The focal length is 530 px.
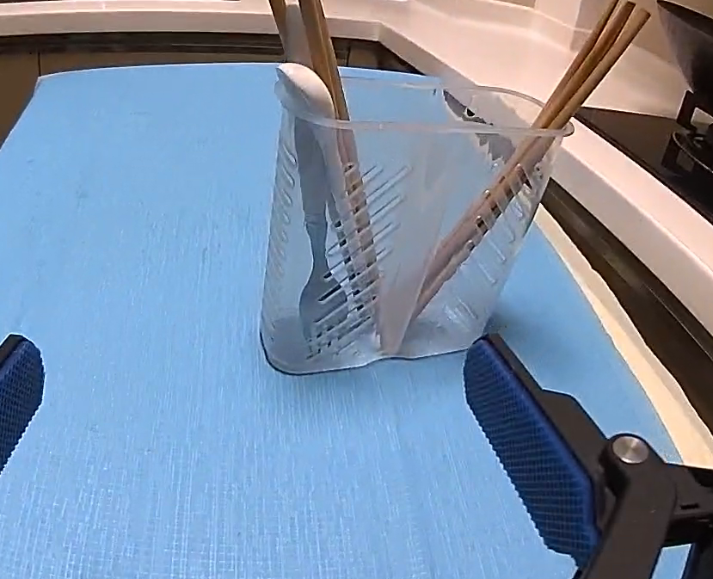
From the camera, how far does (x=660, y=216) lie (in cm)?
42.3

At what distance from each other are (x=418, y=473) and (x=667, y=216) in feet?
1.104

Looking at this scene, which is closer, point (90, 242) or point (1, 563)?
point (1, 563)

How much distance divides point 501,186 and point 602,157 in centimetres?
32.3

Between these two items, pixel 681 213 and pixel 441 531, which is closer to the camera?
pixel 441 531

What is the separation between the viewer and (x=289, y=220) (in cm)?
23.9

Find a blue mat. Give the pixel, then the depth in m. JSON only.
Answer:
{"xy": [126, 249], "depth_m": 0.343}

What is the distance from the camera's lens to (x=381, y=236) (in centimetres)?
25.5

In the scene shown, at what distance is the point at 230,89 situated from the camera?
22.97 inches

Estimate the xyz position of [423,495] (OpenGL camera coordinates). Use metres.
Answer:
(0.036, -0.103, -0.251)

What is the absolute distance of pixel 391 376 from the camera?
310 millimetres

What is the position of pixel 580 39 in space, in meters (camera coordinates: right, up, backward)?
(0.501, 0.497, -0.969)

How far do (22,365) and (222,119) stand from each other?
1.549ft

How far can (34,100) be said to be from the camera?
0.492 metres

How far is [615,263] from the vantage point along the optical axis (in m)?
0.458

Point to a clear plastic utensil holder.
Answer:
(427, 309)

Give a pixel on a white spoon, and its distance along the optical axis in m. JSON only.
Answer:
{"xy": [304, 98], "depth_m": 0.197}

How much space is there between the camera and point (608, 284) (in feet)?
1.431

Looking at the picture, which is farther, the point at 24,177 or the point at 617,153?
the point at 617,153

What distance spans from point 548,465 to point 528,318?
0.297 m
